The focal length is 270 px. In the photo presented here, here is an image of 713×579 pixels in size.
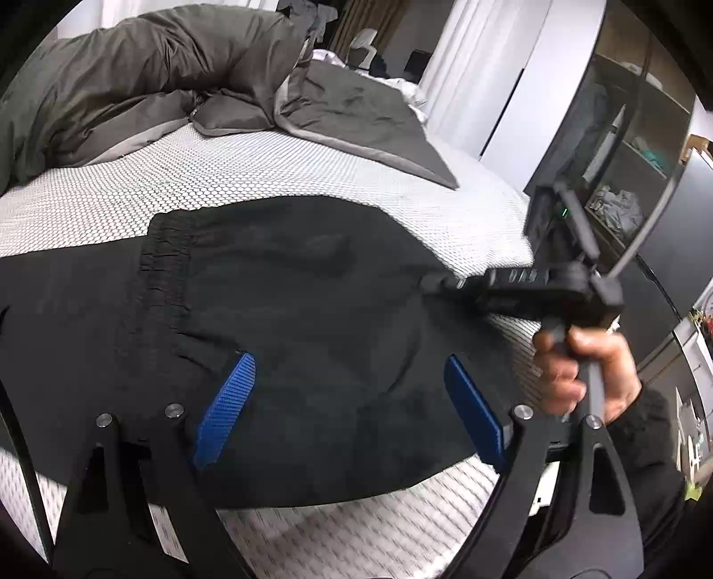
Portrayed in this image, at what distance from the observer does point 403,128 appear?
0.791 metres

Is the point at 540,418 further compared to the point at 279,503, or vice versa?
the point at 279,503

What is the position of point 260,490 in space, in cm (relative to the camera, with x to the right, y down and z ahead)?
(-6.3, 14.5, 14.8)

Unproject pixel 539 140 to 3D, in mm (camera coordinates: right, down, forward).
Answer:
(1344, -1029, 1391)

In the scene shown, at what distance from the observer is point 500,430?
67 millimetres

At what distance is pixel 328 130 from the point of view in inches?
23.69

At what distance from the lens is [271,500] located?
14.4 cm

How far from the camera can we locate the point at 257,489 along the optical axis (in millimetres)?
147

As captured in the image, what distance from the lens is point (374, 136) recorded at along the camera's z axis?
2.258 ft

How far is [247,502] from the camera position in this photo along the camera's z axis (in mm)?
138

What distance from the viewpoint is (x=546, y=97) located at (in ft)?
3.927

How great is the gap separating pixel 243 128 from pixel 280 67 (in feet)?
0.599

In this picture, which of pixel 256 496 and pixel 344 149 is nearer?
pixel 256 496

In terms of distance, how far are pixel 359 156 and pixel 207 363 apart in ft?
1.920

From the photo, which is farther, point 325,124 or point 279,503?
point 325,124

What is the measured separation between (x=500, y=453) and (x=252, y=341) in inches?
8.14

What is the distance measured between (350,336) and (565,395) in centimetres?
19.4
